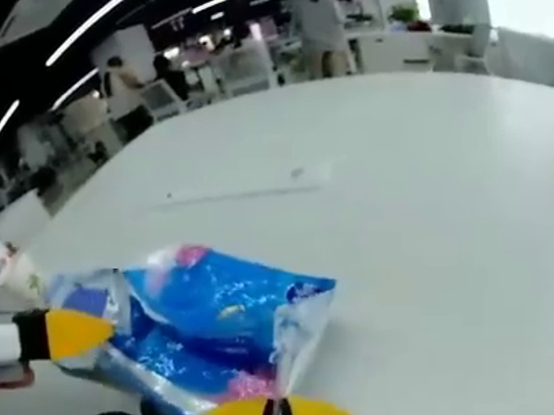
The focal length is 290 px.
The spot at pixel (201, 252) and the spot at pixel (273, 54): which of them is farther from the lens?
The spot at pixel (273, 54).
What's the distance to the spot at pixel (409, 372) from the camera position? (Unit: centimetres)
13.7 cm.
Need to know the nearer one: the spot at pixel (23, 231) or the spot at pixel (202, 289).
The spot at pixel (202, 289).
Between the spot at pixel (405, 129) and the spot at pixel (401, 235), which is further from where the shot was taken?
The spot at pixel (405, 129).
